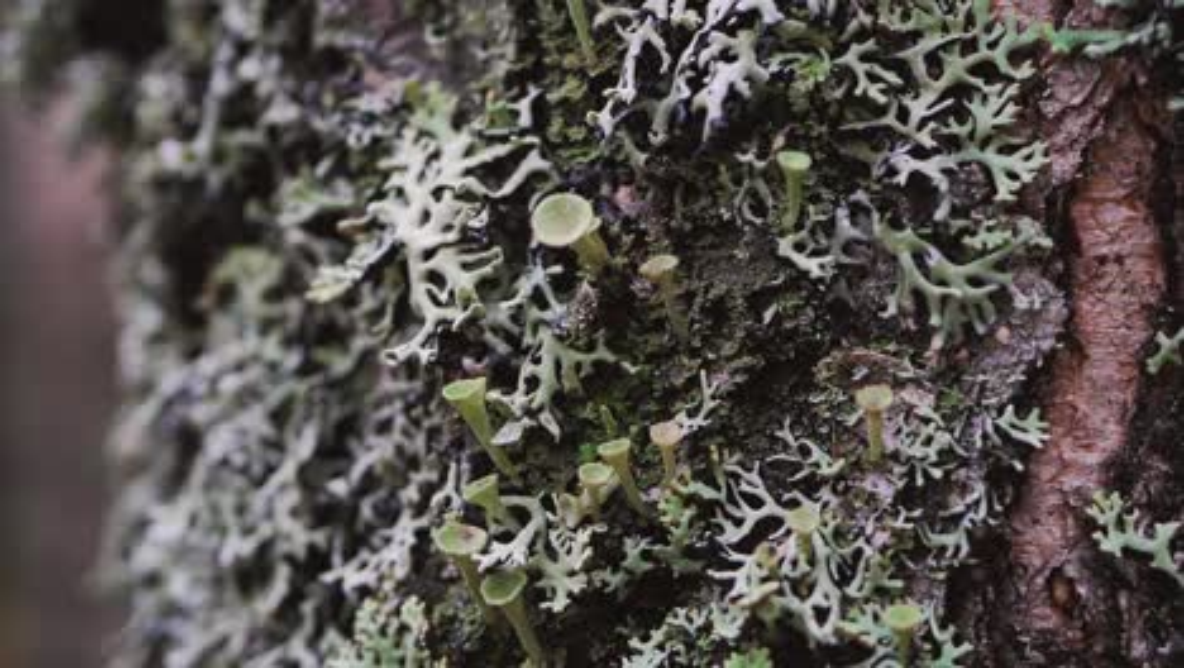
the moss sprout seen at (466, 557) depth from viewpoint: 20.8 centimetres
